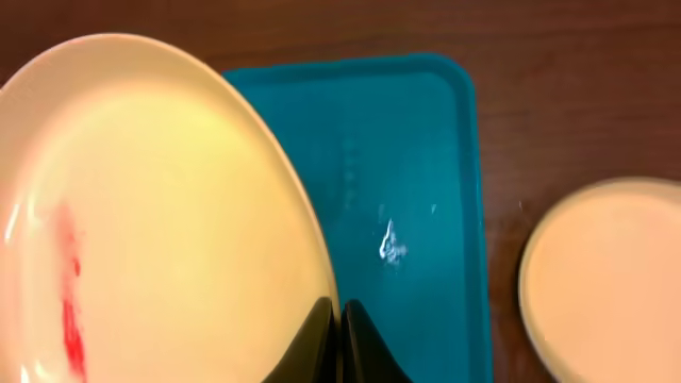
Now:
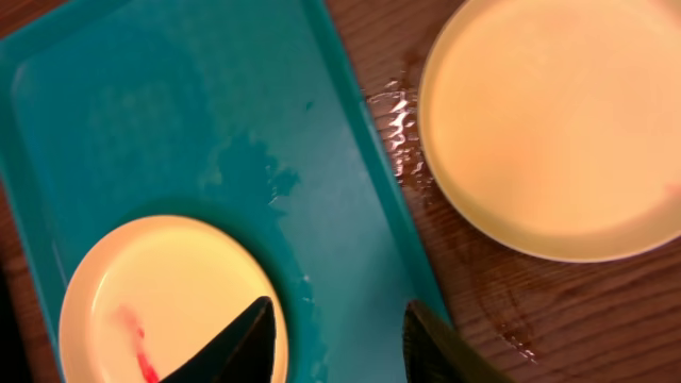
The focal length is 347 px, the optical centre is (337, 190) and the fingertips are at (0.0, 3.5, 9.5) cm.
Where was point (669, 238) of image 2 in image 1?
out of view
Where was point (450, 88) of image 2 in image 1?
[547, 247]
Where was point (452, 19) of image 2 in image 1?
[567, 199]
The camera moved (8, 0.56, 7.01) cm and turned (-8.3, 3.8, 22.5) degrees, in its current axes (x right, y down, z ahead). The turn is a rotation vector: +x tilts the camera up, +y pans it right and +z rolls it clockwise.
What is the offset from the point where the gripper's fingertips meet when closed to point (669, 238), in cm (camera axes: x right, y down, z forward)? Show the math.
In image 1: out of view, so can't triangulate
Depth ≈ 20.2 cm
Right of the camera ≈ 19.6 cm
Down from the camera ≈ 2.9 cm
Offset = (right, down, depth) - fingertips = (19.6, 2.9, 20.2) - (0.0, 3.5, 9.5) = (19.6, -0.6, 10.7) cm
Between the fingers? no
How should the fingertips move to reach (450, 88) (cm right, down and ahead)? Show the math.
In image 1: (547, 247)
Lens distortion: small
With the camera's turn undone = (547, 247) rotated by (8.3, -3.8, -22.5) degrees = (514, 119)
Parallax in x = 514 - 450 = 64 px
Pixels from centre = 514 - 337 = 177 px
Depth = (focal length * move right - pixels from centre * move ahead) / parallax = (347 * 8 - 177 * 7.01) / 64 = (2776 - 1240.77) / 64 = 1535.23 / 64 = 24.0 cm
Right of the camera = (x - centre x) * depth / focal length = (450 - 337) * 24.0 / 347 = 7.8 cm
Down from the camera = (y - centre y) * depth / focal length = (88 - 190) * 24.0 / 347 = -7.1 cm
Offset = (right, down, depth) - fingertips = (7.8, -7.1, 24.0) - (0.0, 3.5, 9.5) = (7.8, -10.6, 14.5) cm
Between the fingers? no
